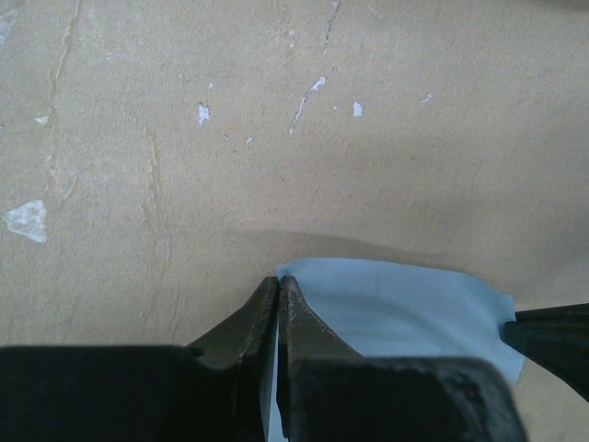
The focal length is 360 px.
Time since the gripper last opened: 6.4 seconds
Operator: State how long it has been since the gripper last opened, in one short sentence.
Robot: The gripper last opened 6.4 seconds ago.
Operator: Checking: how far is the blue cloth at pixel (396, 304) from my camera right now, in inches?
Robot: 6.8
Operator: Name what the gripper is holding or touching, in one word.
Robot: Cloth
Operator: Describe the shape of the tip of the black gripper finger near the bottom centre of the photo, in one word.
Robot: Pointed
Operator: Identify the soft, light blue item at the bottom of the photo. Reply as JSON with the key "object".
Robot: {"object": "cloth"}
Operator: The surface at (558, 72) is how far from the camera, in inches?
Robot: 7.5
